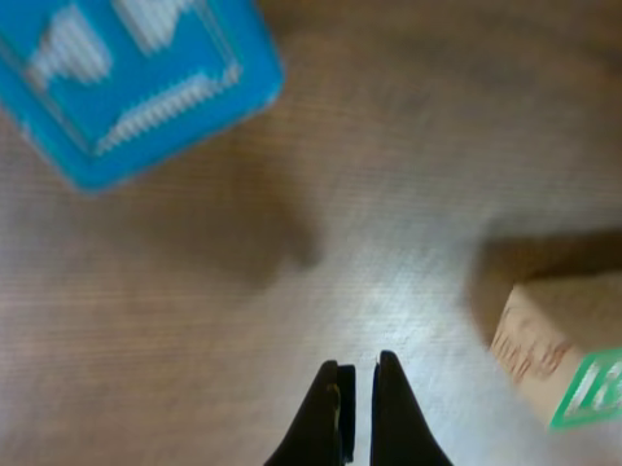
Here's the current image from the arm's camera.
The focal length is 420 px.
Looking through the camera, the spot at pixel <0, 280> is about 94 mm away.
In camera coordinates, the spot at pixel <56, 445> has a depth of 119 mm.
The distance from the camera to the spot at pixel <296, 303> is 112 mm.
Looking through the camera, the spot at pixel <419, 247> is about 111 mm away.
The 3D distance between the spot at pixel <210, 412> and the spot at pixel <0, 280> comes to 64 mm.
